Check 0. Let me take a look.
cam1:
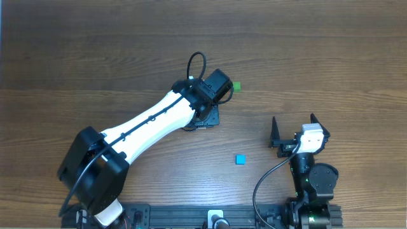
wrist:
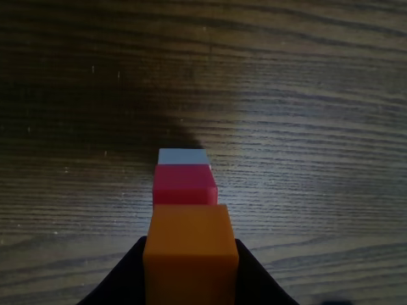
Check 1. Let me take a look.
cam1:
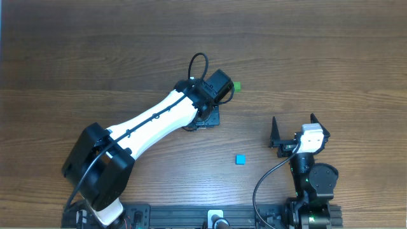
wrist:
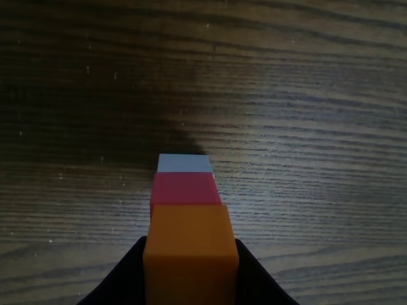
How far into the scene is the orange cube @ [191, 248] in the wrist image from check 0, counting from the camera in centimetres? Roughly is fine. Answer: 8 centimetres
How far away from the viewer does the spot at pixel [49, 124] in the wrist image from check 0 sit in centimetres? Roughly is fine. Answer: 14 centimetres
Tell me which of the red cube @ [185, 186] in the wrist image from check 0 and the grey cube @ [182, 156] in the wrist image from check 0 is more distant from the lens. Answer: the grey cube
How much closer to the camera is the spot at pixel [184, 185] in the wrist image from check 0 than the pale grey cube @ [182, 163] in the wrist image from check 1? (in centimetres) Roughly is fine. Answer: 2 centimetres
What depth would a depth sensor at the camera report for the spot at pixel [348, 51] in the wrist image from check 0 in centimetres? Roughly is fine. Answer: 15 centimetres
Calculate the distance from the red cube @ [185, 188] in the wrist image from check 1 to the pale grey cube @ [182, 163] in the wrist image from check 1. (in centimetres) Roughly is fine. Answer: 3 centimetres
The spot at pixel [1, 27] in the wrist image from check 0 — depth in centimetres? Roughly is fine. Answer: 13 centimetres
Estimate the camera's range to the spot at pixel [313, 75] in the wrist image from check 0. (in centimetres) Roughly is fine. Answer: 15 centimetres
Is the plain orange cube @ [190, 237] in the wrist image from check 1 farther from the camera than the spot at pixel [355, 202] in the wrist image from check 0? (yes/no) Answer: no
